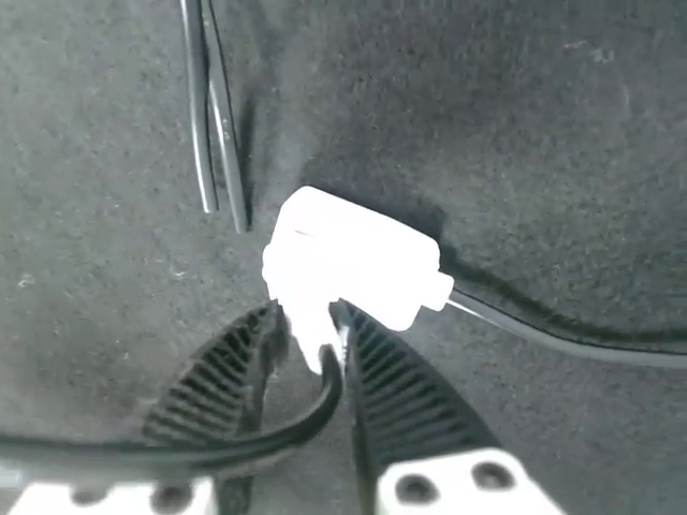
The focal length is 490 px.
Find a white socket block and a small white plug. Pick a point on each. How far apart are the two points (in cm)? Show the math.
White socket block: at (360, 259), depth ≈ 14.4 cm
Small white plug: at (309, 341), depth ≈ 13.1 cm
Gap in the image plane ≈ 2.6 cm
Depth gap = 14.4 − 13.1 = 1.3 cm
Distance = √(gap in the image plane² + depth gap²) = √(2.6² + 1.3²) = 2.9 cm
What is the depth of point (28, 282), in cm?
18.9
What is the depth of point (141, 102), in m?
0.15
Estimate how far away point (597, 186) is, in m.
0.14
